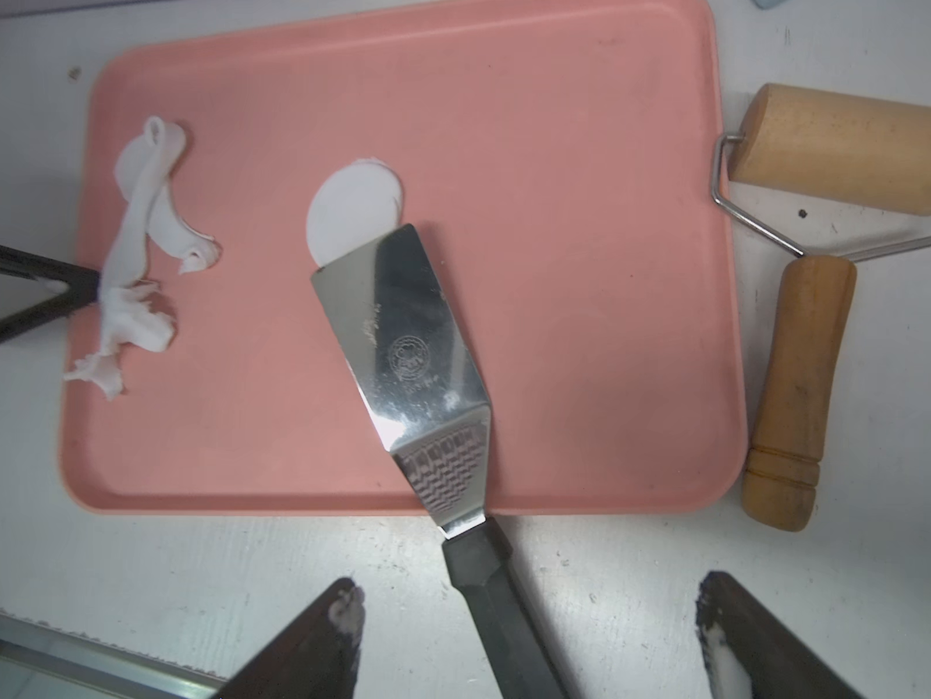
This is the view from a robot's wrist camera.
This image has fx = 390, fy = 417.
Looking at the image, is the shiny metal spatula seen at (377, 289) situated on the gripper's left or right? Left.
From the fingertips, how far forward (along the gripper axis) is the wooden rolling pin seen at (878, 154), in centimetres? 12.5 cm.
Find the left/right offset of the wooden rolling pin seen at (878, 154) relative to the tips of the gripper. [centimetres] Right 15.6 cm.
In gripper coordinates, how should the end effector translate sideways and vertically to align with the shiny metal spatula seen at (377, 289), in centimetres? Left 6.9 cm / up 2.7 cm.
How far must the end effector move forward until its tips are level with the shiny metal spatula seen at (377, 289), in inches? 5.5 in.
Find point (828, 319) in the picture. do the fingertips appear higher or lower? Lower.
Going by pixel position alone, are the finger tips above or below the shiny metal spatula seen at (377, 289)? Below.
